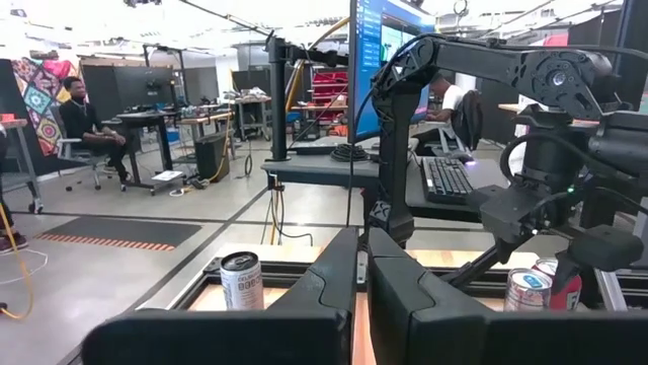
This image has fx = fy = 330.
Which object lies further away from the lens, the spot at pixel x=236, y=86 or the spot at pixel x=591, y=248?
The spot at pixel x=236, y=86 is deeper.
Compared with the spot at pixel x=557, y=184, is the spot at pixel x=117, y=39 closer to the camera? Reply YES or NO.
NO.
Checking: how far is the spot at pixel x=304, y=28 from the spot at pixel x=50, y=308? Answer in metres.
Estimated: 4.62 meters.
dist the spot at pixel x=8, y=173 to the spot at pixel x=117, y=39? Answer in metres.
Somewhere around 2.65 meters.
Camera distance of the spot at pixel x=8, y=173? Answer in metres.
I'd say 3.26 meters.
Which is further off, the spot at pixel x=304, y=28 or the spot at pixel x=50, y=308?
Farther: the spot at pixel x=304, y=28
